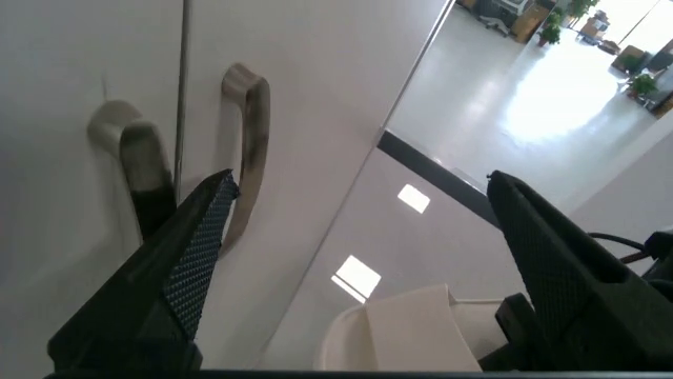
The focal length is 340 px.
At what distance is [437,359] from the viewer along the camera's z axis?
0.849 ft

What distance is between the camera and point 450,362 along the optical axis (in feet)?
0.840

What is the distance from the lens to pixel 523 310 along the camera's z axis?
0.294m

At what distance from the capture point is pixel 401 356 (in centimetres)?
26.4

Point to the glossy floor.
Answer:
[505, 105]

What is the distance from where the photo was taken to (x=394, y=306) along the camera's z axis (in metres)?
0.296

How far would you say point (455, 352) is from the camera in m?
0.260
